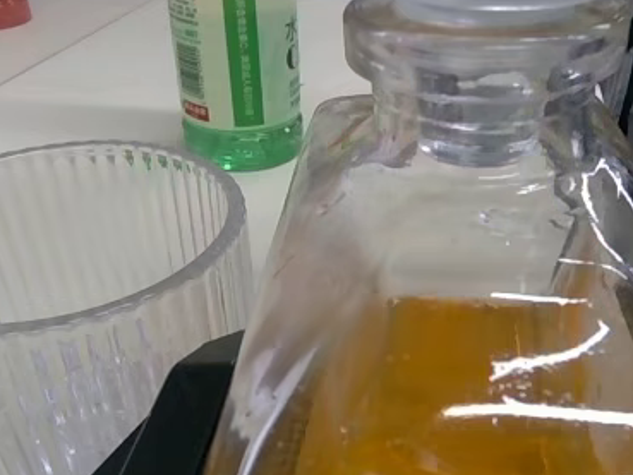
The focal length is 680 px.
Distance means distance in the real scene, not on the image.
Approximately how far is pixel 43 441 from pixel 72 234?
58 millimetres

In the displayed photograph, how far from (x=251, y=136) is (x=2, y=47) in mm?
282

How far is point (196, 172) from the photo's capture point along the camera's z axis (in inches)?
6.09

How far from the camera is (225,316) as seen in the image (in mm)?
126

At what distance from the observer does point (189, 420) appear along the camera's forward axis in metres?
0.072

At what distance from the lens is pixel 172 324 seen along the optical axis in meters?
0.117

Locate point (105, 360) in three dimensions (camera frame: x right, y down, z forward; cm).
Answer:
(-3.4, 2.0, 11.4)

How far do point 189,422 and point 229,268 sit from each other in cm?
5.2

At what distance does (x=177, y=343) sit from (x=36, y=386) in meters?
0.023

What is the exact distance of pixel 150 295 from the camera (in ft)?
0.367

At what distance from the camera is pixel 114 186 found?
6.59 inches

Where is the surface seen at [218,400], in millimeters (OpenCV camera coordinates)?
(-11, 18, 76)

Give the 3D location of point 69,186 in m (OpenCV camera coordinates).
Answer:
(-0.057, -0.012, 0.165)

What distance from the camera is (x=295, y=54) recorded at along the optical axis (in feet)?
1.145

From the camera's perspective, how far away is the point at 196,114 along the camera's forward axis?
0.351 meters

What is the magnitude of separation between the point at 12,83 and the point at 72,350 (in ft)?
1.327

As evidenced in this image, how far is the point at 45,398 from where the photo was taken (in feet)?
0.382
